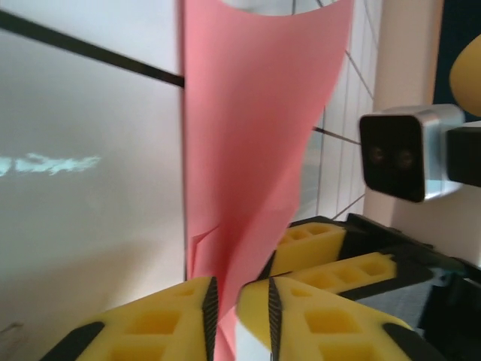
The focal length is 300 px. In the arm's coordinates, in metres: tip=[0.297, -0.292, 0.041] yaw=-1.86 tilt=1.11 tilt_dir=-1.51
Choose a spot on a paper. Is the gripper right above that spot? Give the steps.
Paper: at (255, 113)
Where the gripper would land: (164, 269)
Error right in the picture ≈ 0.048 m
Error up in the picture ≈ 0.059 m
Picture right, in the arm's axes = (cos(yaw), sin(yaw)) = (cos(-1.86), sin(-1.86)) = (-0.285, -0.958)
Picture up, in the arm's axes = (-sin(yaw), cos(yaw)) = (0.958, -0.285)
Move = error right · picture right + error up · picture up = 0.048 · (-0.285, -0.958) + 0.059 · (0.958, -0.285) = (0.043, -0.063) m
Goal = tip + move = (0.297, -0.292) + (0.043, -0.063) = (0.340, -0.355) m
Length of the move = √(0.043² + (-0.063)²) = 0.076 m
Lined up (within 0.02 m)? 0.076 ≥ 0.02, so no
